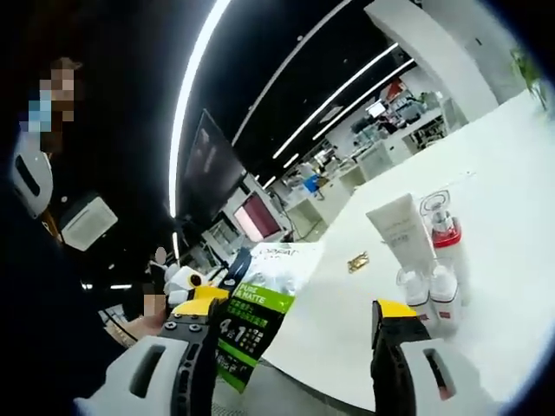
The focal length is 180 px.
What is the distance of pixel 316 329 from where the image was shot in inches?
13.62

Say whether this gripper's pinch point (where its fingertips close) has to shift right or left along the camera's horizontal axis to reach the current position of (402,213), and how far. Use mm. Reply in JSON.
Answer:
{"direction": "right", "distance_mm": 113}

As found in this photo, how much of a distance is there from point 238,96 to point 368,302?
10.166ft

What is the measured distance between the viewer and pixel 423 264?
178 millimetres

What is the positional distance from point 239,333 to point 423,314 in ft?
0.656

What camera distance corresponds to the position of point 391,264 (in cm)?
35.9

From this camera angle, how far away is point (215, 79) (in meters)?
1.761

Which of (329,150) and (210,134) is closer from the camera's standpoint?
(210,134)

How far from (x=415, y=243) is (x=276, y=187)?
559.4cm

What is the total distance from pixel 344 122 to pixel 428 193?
5.635 meters

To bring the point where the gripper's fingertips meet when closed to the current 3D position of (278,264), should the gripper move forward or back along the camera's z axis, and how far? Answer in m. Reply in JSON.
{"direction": "forward", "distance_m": 0.053}

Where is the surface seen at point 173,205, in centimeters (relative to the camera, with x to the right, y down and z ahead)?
(-230.4, -21.1, 311.6)

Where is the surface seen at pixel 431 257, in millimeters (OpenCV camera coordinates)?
(172, 50, 169)

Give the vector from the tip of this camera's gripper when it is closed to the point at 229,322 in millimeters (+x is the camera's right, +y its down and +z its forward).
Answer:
(-67, 44, 17)

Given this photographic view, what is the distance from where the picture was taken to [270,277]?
0.171 m

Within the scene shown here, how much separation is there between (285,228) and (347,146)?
5278mm

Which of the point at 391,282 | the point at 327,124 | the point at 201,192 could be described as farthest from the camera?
the point at 327,124

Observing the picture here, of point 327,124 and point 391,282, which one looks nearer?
point 391,282

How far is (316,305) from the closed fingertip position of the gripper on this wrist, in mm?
354

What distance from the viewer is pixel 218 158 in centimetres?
73.4

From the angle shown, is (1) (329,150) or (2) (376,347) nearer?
(2) (376,347)

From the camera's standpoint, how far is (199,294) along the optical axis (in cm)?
17.7

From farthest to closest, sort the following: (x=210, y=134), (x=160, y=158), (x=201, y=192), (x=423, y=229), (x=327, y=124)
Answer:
1. (x=327, y=124)
2. (x=160, y=158)
3. (x=201, y=192)
4. (x=210, y=134)
5. (x=423, y=229)

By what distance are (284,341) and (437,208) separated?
418 mm

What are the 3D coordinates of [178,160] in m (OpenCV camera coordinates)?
(-1.614, -0.812, 2.230)

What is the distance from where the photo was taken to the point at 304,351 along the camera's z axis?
300 mm

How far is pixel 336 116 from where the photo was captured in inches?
201.25
